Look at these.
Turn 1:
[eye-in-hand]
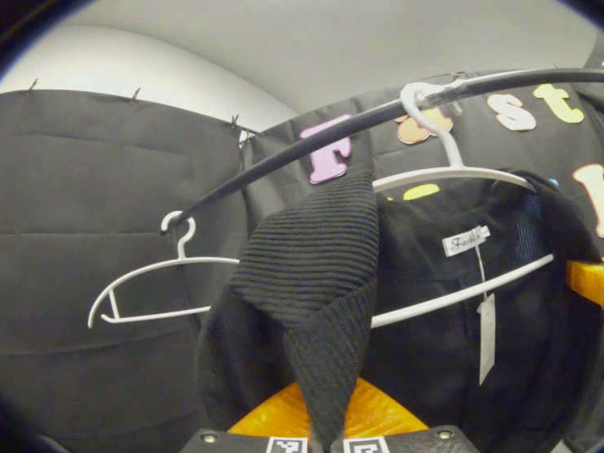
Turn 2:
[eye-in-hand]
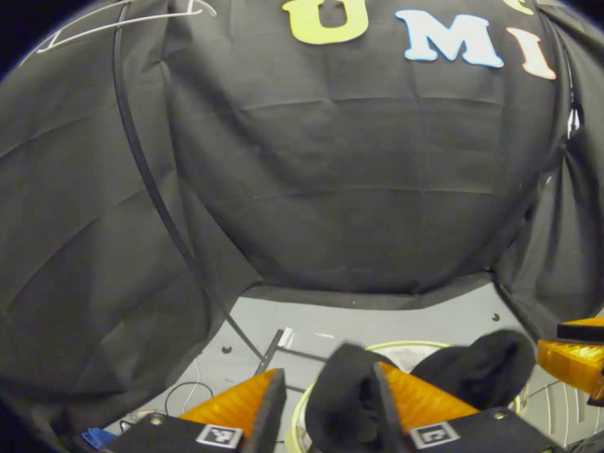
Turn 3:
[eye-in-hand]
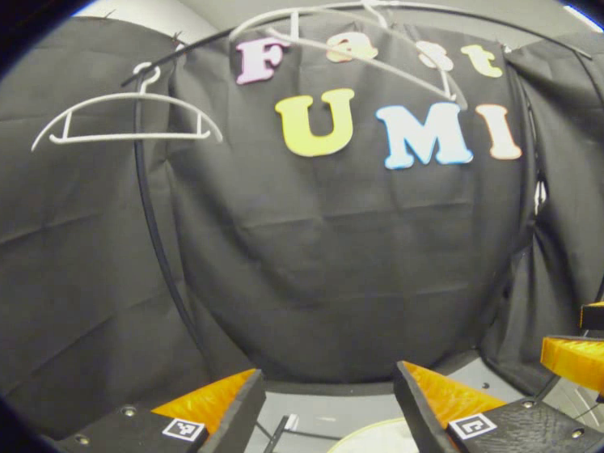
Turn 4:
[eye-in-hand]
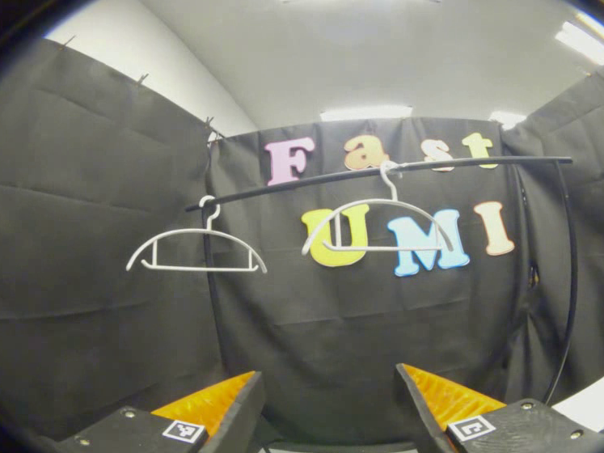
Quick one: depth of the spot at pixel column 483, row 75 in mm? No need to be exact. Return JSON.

{"estimate_mm": 1771}

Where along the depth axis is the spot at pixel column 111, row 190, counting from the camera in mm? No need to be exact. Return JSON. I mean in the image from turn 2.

{"estimate_mm": 694}

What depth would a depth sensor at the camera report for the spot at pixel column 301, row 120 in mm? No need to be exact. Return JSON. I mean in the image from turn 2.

{"estimate_mm": 805}

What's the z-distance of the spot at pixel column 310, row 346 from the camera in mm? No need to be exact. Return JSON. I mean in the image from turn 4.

{"estimate_mm": 1093}

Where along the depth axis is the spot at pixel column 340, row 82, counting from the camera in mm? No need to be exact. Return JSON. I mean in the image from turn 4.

{"estimate_mm": 2566}

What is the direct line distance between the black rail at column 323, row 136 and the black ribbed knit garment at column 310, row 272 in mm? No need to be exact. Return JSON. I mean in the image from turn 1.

{"estimate_mm": 202}

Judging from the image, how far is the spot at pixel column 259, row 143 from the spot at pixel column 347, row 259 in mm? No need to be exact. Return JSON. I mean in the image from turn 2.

{"estimate_mm": 618}

